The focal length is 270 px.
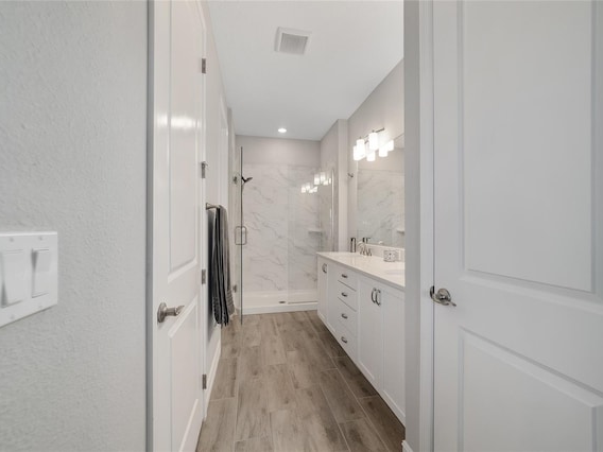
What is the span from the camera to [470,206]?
0.96 meters

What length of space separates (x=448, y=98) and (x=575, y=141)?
1.59ft

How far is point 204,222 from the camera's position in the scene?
170 centimetres

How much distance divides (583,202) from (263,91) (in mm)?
2884

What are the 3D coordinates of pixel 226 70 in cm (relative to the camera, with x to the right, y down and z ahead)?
(-69, -145, 256)

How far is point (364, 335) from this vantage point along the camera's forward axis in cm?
200

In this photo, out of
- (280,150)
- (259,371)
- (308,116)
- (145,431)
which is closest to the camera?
(145,431)

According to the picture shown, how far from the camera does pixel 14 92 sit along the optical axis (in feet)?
1.26

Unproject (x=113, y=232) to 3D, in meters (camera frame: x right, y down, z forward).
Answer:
(-0.44, 0.02, 0.66)

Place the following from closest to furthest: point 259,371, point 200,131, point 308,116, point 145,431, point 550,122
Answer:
point 550,122 → point 145,431 → point 200,131 → point 259,371 → point 308,116

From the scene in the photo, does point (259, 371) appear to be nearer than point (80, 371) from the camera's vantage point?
No

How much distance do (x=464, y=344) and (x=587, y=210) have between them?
0.60m

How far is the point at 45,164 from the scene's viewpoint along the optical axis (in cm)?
44

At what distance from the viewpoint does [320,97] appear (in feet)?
9.90

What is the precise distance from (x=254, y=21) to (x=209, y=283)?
1893 mm

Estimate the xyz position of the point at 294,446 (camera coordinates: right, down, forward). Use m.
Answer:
(-0.03, 1.17, 1.45)

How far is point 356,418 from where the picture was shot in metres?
1.64

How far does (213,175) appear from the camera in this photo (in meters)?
2.18

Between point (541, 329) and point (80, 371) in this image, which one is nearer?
point (80, 371)

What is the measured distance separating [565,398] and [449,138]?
2.88ft

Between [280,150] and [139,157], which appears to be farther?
[280,150]

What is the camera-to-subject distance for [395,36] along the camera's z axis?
2.03 meters

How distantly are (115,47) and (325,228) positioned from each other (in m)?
3.62
